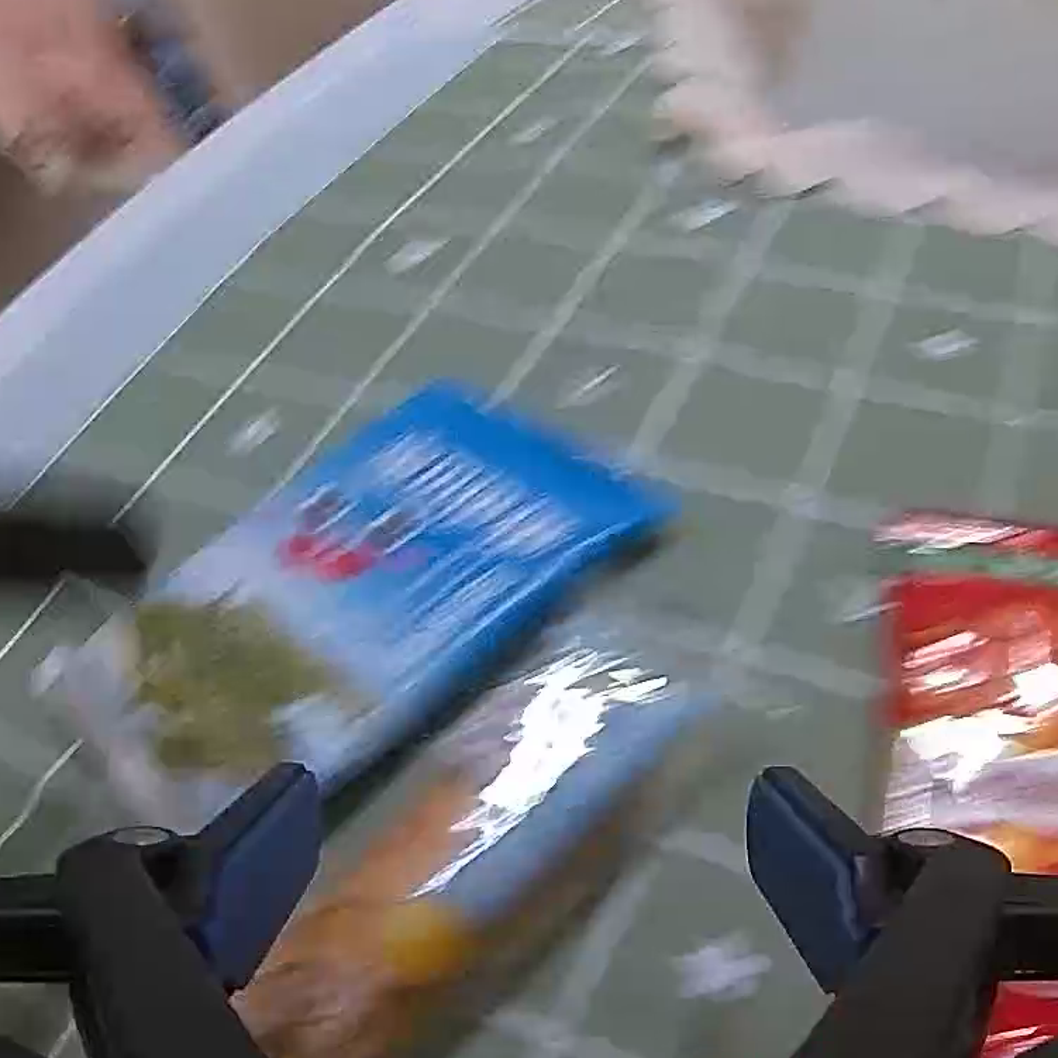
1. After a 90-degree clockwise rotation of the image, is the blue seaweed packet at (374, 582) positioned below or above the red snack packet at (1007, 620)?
Above
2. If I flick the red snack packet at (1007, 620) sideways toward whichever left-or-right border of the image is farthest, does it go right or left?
Left
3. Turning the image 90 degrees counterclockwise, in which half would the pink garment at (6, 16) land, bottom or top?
Bottom
